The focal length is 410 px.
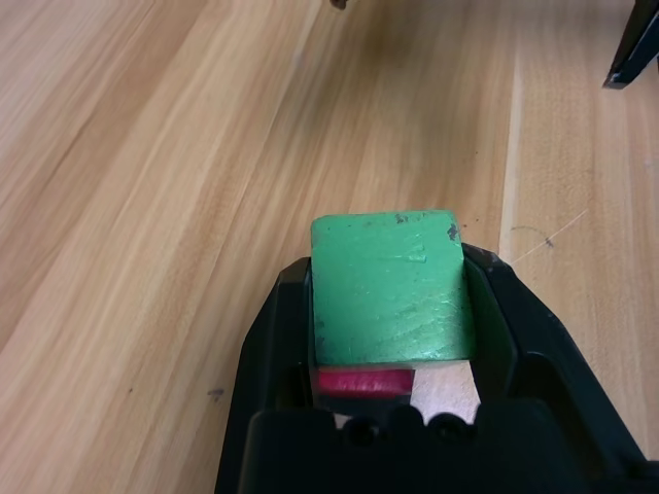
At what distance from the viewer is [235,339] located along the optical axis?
189 millimetres

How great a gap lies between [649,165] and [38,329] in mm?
332

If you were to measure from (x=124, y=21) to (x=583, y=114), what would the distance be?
11.87 inches

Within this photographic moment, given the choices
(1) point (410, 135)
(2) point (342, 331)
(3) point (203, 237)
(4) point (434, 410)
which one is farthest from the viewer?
(1) point (410, 135)

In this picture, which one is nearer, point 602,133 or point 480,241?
point 480,241

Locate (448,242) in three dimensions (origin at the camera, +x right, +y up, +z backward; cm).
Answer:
(3.2, 0.1, -10.9)

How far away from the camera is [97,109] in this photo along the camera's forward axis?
242 mm

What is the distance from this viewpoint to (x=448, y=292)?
0.104 meters

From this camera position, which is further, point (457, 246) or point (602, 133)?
point (602, 133)

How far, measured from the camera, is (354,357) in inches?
3.93

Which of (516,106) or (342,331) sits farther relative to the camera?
(516,106)

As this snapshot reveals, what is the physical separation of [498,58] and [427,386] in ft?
0.697

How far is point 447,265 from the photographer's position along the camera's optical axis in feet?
0.350

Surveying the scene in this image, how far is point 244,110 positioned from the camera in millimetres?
243

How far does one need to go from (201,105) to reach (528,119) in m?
0.197

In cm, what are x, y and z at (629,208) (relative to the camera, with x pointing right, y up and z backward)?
(16.3, 2.1, -21.9)

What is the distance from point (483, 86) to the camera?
25.3 centimetres

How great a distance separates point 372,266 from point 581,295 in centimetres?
14.7

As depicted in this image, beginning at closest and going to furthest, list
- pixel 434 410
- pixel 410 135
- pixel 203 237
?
pixel 434 410 < pixel 203 237 < pixel 410 135

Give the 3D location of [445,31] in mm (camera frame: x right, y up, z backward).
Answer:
(78, 145, -272)

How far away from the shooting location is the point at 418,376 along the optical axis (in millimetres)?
183

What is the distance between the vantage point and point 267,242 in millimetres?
209
